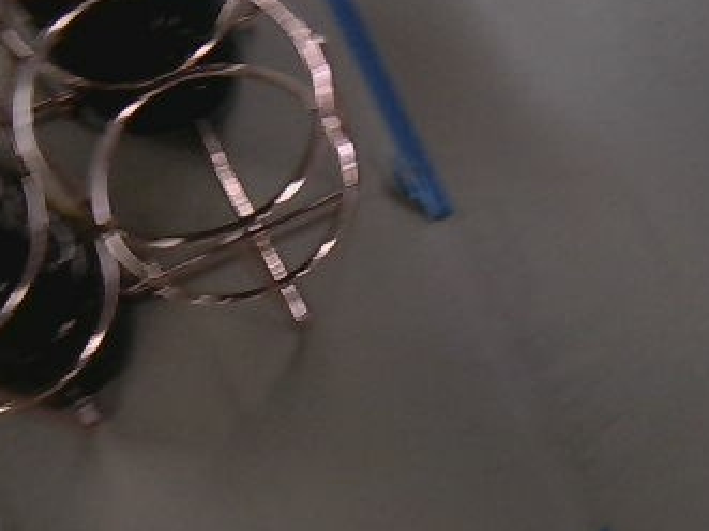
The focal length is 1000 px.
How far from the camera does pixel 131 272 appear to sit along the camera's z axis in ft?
1.30

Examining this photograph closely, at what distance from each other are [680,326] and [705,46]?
117mm

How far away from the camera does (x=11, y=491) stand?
0.38 m

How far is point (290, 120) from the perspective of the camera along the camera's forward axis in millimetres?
411

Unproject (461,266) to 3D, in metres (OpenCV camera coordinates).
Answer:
(0.041, 0.000, 0.384)

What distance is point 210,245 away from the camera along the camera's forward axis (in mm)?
398

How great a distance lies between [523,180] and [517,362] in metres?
0.07

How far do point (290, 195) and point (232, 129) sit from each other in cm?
3.9

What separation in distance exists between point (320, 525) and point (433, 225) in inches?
4.82

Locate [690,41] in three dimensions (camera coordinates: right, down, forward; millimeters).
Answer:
(135, -90, 398)

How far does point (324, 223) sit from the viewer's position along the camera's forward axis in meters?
0.40

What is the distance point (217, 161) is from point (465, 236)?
0.341 feet

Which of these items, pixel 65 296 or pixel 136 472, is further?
pixel 136 472

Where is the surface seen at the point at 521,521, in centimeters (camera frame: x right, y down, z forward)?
(6.1, 9.3, 35.4)

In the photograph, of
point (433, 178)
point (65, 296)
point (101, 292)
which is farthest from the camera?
point (433, 178)

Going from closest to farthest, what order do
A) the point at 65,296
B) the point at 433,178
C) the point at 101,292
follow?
1. the point at 65,296
2. the point at 101,292
3. the point at 433,178

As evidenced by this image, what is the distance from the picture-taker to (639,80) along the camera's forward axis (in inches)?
15.59

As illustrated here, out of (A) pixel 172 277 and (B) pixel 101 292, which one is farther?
(A) pixel 172 277

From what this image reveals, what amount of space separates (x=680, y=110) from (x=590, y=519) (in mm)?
165

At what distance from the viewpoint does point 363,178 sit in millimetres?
400

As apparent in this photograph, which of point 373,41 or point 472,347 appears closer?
point 472,347

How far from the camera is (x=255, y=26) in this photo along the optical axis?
16.71 inches

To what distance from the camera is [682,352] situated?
36.3cm
